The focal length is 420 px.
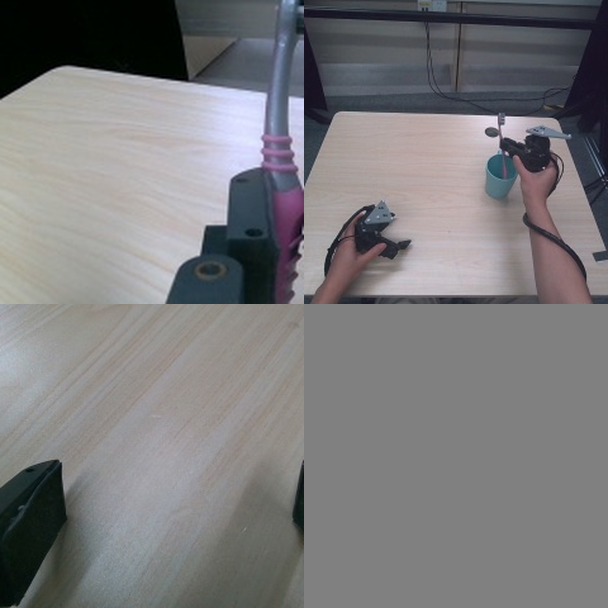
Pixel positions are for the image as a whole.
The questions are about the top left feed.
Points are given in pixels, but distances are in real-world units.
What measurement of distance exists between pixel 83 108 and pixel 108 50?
85.1cm

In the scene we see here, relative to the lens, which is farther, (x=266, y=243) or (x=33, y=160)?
(x=33, y=160)

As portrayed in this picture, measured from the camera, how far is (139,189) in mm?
376

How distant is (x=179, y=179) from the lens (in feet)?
1.21

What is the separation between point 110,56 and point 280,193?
1.31 metres

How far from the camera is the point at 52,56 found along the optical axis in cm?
121.9

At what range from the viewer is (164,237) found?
31.7 centimetres

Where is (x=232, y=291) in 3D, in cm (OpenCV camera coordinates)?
(1.2, 2.1, 6.2)

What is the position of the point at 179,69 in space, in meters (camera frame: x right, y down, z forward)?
(0.105, -0.290, 1.527)

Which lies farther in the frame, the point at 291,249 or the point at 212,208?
the point at 212,208

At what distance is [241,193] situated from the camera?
8.7 centimetres

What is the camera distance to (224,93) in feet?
1.54

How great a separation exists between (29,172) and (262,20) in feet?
4.57

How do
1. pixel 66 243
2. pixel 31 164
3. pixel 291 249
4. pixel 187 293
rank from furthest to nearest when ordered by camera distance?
1. pixel 31 164
2. pixel 66 243
3. pixel 291 249
4. pixel 187 293

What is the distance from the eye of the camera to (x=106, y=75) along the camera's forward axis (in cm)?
60.5

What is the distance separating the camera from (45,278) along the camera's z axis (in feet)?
1.06

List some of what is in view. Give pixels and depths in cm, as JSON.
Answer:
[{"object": "pink-handled toothbrush", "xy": [281, 151], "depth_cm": 9.2}]

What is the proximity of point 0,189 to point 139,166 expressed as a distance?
0.14 metres
